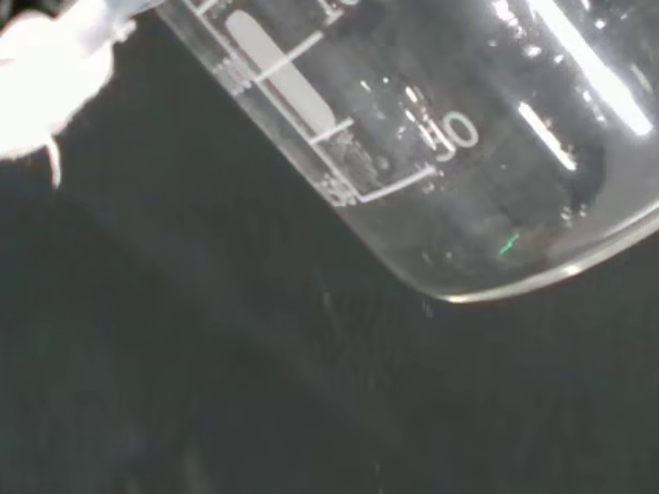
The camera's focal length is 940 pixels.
So how far away from us is the point at [499, 327] in this picture?
0.309 m

Find the depth of the point at [120, 339].
0.271 m

Work out how far the point at [493, 450] is from the camera's viewpoint.
0.302 m

How far away from the viewer does the point at [31, 307] sit?
0.265 m

How far is the point at [177, 73] from me, looking through this camera?
0.286 m

What's the camera depth reading for the point at [256, 163]?
0.290 m

How far does the camera sit from the point at [402, 380]?
0.296 m

